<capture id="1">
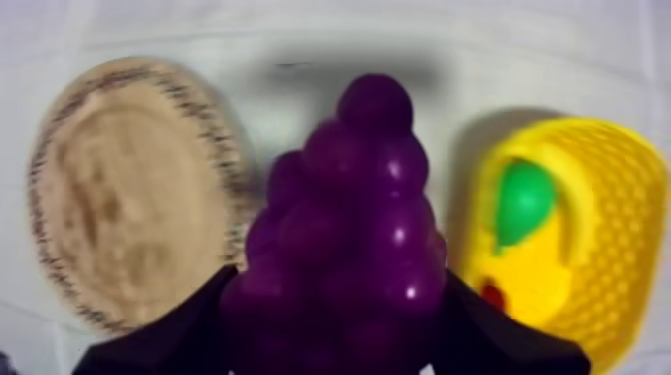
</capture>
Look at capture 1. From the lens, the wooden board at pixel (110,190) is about 35.7 centimetres away.
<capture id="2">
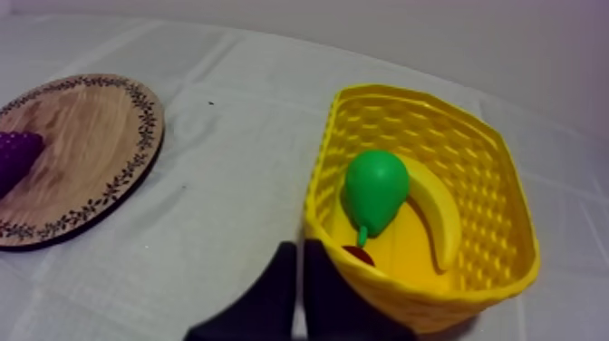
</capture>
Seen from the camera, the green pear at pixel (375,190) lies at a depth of 32.0 centimetres.
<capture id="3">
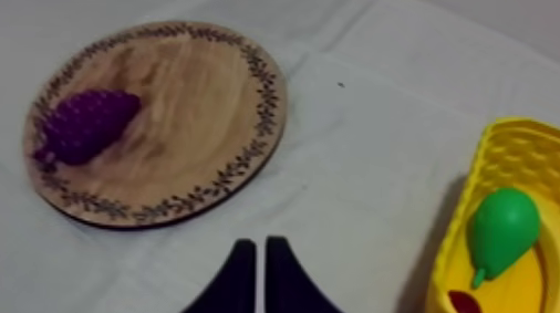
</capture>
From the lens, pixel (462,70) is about 52.3 centimetres away.
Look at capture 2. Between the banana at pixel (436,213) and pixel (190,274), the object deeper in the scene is the banana at pixel (436,213).
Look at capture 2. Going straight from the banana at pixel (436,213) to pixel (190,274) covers 24.1 centimetres.
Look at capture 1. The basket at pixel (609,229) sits 30.8 centimetres from the camera.
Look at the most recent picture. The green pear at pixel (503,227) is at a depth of 32.8 centimetres.
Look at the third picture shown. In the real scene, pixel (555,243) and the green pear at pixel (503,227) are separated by 7.1 centimetres, point to point.
